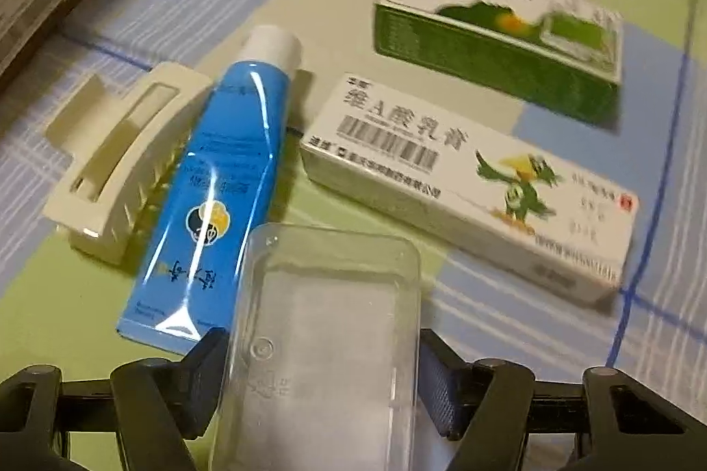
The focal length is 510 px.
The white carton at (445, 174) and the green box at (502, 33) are 7.9 cm apart.
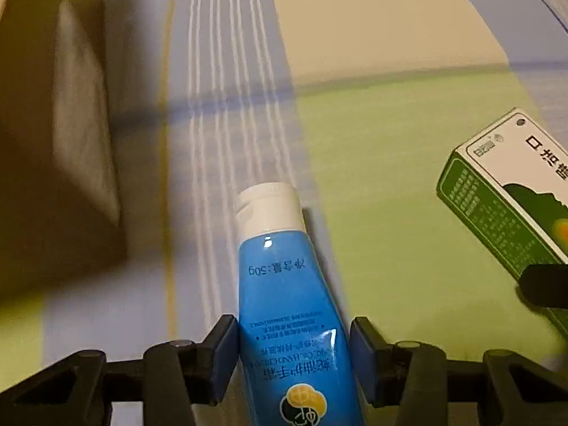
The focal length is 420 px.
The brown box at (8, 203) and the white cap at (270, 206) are 10.1 cm apart.
